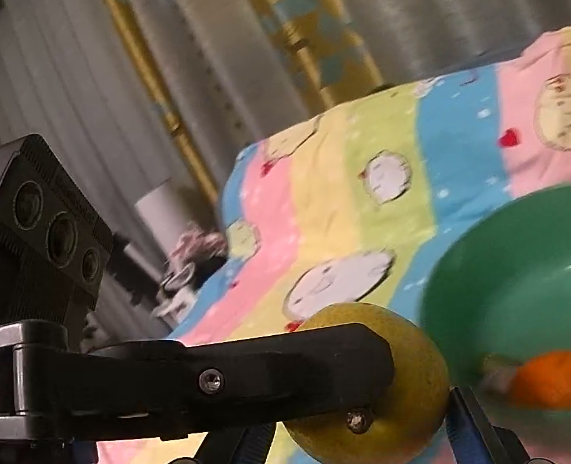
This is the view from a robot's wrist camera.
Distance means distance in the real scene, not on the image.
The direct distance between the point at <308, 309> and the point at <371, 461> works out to 15.7 inches.
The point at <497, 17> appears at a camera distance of 26.7 inches.
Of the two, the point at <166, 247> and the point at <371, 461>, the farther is the point at <166, 247>.
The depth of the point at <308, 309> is 19.3 inches.
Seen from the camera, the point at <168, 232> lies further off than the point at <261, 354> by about 48.8 inches.
